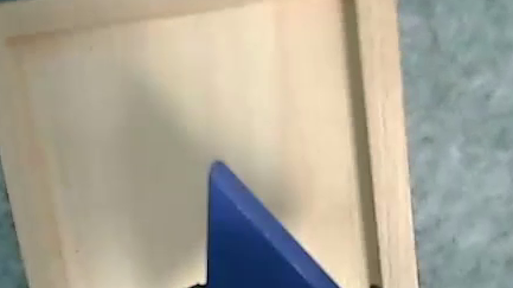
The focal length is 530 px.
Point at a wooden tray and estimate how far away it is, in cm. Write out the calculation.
Position in the image: (252, 63)
Edges: (9, 194), (403, 120)
Span in pixels = sqrt((403 - 9)**2 + (194 - 120)**2) = 401 px
True span ~ 12.2 cm
Depth = focal length * true span / span in pixels = 530 * 12.2 / 401 = 16.1 cm
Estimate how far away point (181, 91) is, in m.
0.159
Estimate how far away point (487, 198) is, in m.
0.152
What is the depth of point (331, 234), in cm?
16.0
